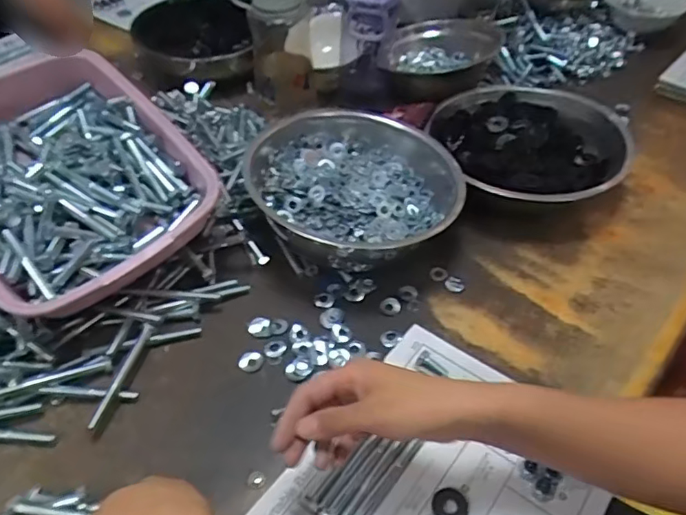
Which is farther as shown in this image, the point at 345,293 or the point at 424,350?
the point at 345,293

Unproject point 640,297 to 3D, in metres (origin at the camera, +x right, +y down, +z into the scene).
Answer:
(0.328, 0.044, 0.605)

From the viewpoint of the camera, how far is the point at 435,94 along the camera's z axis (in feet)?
2.821

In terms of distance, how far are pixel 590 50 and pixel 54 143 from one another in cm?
88.4

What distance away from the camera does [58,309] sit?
1.650 feet

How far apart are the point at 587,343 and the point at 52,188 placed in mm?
575

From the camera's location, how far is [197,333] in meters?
0.577

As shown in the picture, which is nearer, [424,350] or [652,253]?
[424,350]

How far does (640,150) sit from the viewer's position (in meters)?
0.788

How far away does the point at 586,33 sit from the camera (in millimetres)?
1010

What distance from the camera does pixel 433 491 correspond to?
46.1 cm

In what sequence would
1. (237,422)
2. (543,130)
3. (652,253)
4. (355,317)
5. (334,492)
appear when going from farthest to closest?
(543,130) > (652,253) > (355,317) > (237,422) > (334,492)

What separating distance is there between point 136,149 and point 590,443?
0.517 metres

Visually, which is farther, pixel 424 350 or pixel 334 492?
pixel 424 350

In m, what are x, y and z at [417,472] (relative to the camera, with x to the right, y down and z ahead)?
(0.063, 0.183, 0.469)

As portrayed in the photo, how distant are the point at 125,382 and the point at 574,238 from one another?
1.771 ft

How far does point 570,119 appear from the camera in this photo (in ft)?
2.571

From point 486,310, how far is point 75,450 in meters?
0.429

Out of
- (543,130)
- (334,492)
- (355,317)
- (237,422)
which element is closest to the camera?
(334,492)

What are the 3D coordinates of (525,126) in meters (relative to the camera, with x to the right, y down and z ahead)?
(0.259, -0.186, 0.781)

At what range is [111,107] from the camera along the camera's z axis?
654mm

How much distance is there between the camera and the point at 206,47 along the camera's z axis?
964 mm

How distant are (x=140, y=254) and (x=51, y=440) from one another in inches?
7.28
